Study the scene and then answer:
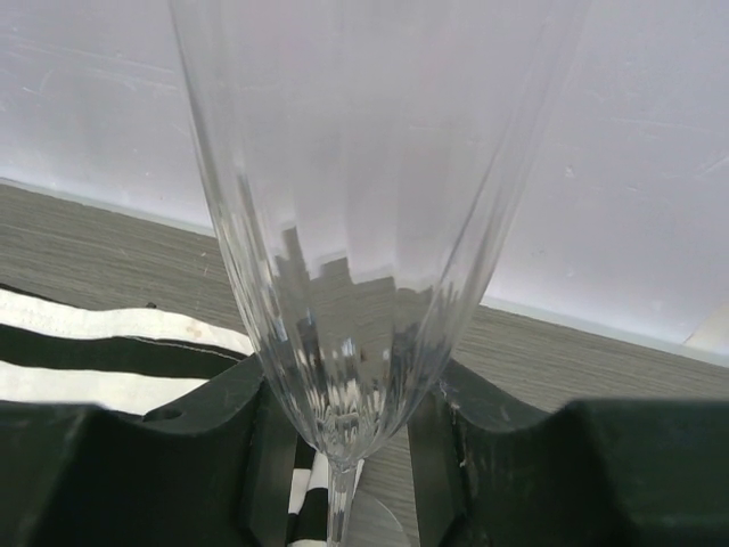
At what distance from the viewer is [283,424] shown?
104 millimetres

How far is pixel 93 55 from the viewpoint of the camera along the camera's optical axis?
10.98 inches

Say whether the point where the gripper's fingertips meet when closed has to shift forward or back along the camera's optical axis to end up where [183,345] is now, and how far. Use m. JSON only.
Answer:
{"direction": "forward", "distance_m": 0.073}

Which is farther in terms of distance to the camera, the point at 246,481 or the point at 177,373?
the point at 177,373

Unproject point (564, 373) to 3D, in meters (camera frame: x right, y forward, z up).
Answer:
(0.120, 0.260, -0.055)

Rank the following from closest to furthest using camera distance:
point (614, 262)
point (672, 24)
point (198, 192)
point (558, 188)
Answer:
1. point (672, 24)
2. point (558, 188)
3. point (614, 262)
4. point (198, 192)

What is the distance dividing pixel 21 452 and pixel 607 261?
318 mm

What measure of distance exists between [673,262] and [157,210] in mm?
360

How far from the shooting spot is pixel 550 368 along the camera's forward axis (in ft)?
0.854

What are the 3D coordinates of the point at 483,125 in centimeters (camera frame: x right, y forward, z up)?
(7.2, 25.7, 8.8)

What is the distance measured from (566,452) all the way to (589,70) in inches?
9.68

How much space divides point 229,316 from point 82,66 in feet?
0.628

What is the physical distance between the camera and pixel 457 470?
0.217 ft

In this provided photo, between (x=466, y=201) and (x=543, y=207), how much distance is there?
0.156ft

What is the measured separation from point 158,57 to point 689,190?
0.323m

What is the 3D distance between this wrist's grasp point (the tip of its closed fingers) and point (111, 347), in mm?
139

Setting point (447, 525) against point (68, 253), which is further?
point (68, 253)

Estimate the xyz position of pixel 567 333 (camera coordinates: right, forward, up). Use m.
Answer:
(0.135, 0.286, -0.035)

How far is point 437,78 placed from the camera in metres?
0.241

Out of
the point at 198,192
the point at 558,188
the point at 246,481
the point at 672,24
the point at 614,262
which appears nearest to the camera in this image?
the point at 246,481

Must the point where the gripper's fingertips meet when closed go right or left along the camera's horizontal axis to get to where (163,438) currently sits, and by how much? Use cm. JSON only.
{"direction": "left", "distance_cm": 1.7}

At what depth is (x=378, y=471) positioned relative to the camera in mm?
196

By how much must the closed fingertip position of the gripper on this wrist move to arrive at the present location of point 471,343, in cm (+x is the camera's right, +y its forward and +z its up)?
(6.9, 11.8, -2.1)

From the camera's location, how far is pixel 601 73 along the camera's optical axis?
227mm

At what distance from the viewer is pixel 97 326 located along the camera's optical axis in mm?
229

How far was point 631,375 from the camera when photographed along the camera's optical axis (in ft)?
0.872

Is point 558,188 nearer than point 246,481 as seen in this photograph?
No
